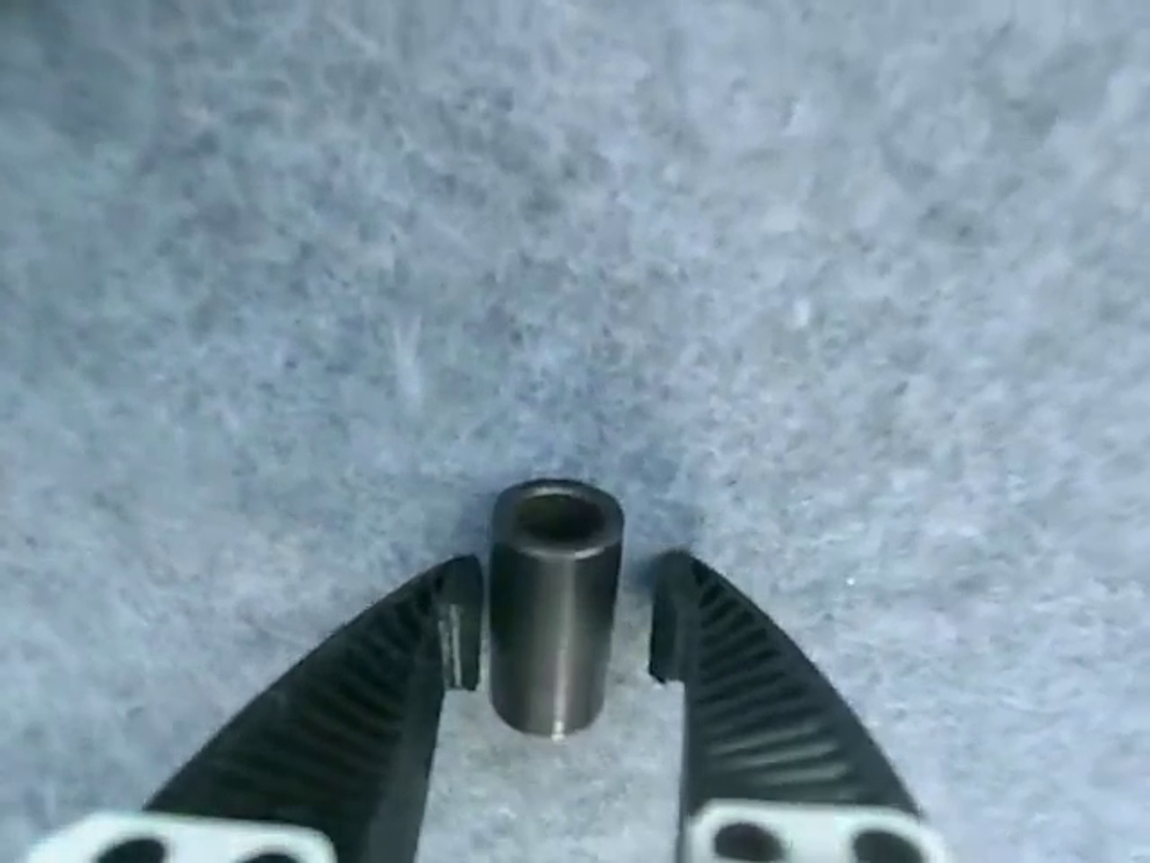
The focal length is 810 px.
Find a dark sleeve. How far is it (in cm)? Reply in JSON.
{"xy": [554, 603], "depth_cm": 10.6}
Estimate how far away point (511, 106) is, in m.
0.09
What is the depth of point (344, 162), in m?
0.10
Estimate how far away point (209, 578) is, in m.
0.13
